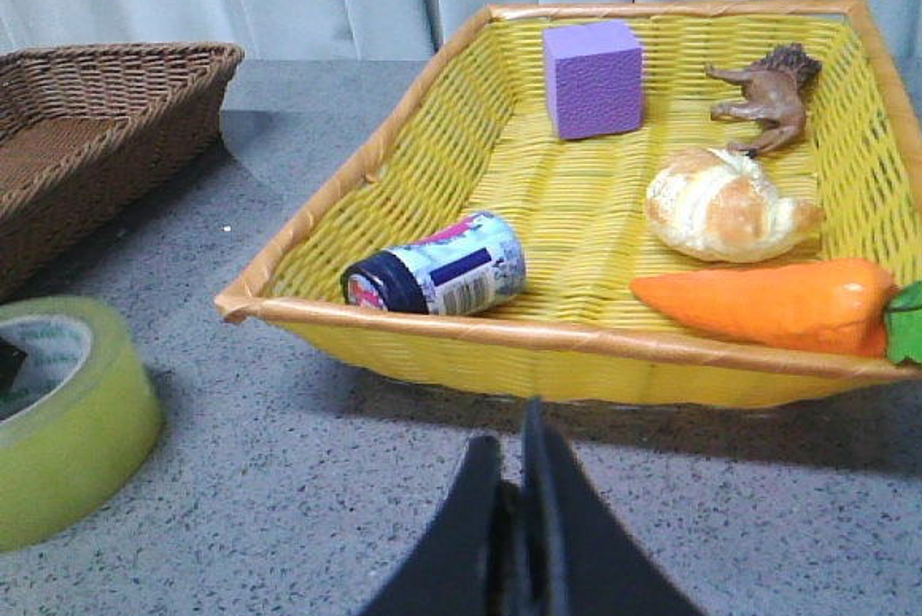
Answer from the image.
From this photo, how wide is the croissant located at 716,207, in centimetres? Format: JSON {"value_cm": 7.7}
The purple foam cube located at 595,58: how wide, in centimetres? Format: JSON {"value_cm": 6.4}
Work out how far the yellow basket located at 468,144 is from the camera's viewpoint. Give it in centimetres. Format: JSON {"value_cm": 54.2}
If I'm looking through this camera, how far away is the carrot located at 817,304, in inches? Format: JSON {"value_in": 11.5}
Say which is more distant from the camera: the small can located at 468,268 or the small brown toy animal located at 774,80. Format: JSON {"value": "small brown toy animal"}
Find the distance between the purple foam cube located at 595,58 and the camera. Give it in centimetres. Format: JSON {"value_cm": 52.3}
